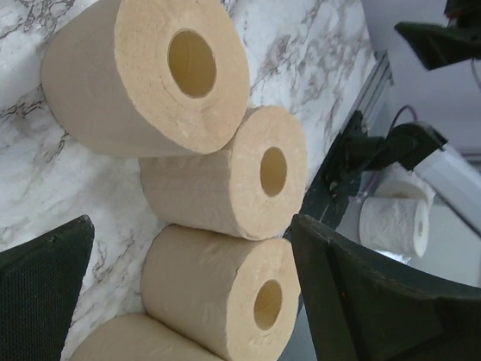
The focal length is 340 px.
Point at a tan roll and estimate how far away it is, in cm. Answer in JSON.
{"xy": [145, 76], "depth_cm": 18.2}
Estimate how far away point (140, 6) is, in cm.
17.8
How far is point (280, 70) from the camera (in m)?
0.467
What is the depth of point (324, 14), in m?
0.557
